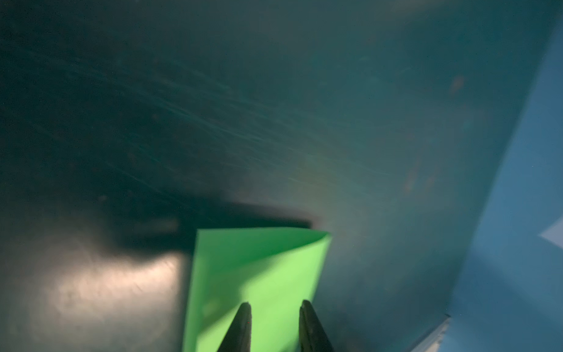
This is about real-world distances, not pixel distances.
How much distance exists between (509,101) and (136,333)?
51.2 centimetres

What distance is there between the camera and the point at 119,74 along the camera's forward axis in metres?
0.076

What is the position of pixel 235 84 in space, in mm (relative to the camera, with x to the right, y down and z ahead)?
(-22, -41, 100)

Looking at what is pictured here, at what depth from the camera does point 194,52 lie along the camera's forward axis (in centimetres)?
8.8

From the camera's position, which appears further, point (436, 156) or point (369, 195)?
point (436, 156)

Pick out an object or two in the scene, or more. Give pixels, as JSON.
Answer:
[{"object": "paper", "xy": [254, 277]}]

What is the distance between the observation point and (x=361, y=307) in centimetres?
23.8

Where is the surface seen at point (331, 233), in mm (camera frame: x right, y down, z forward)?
(41, 45, 171)

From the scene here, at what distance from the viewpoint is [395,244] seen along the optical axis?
243mm

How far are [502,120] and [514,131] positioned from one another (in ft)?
0.302

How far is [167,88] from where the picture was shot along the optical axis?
8.6cm

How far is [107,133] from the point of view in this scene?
7.8 cm

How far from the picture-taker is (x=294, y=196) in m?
0.139

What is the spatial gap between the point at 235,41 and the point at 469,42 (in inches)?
9.67

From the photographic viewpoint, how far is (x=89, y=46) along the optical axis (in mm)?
71

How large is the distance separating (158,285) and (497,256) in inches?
23.14

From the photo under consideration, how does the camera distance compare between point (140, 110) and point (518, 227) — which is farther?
point (518, 227)

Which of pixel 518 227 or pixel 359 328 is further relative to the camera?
pixel 518 227
